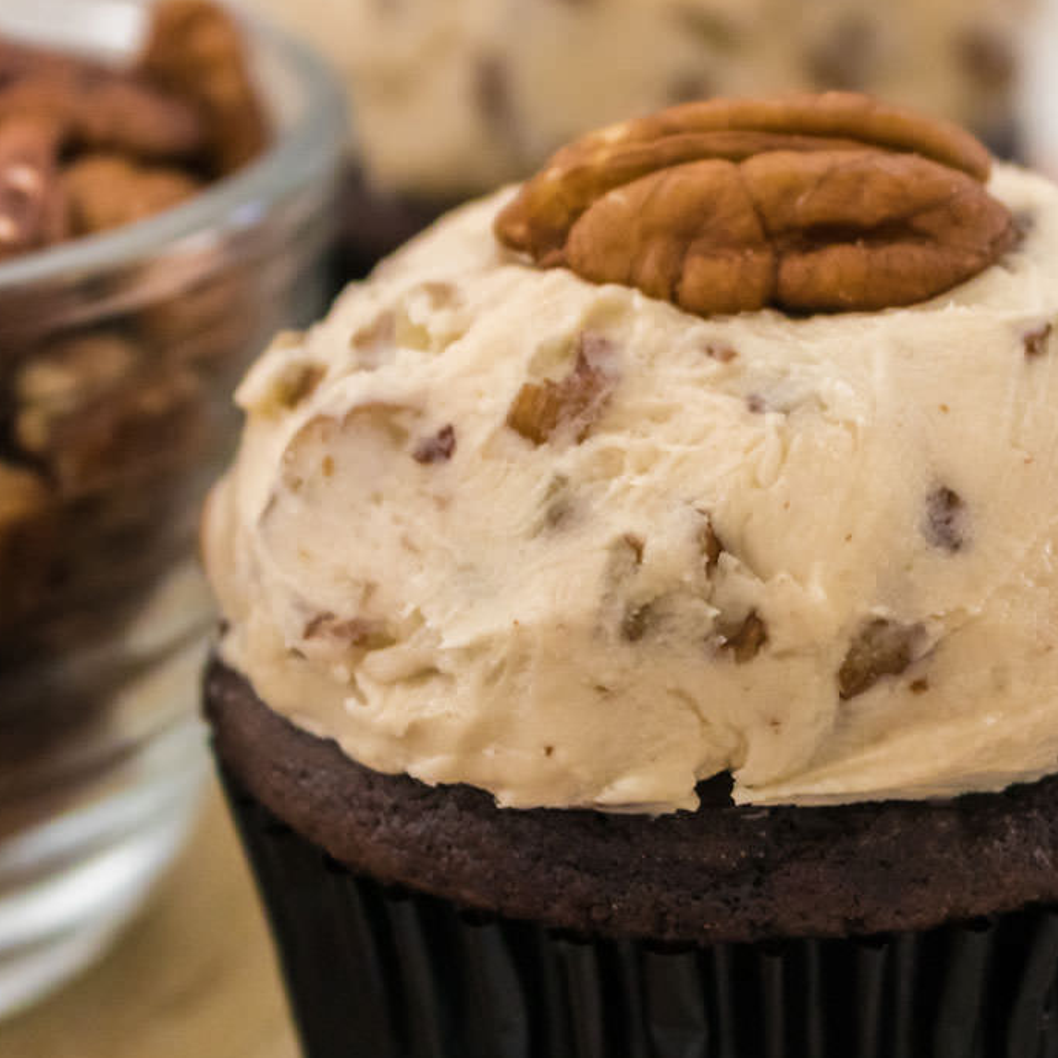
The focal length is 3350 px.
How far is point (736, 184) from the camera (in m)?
0.202
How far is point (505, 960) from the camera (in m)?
0.203
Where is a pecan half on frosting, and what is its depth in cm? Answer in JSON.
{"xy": [769, 207], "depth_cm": 20.2}
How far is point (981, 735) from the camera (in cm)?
19.3
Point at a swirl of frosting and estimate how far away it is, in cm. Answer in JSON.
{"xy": [761, 527], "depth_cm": 19.3}
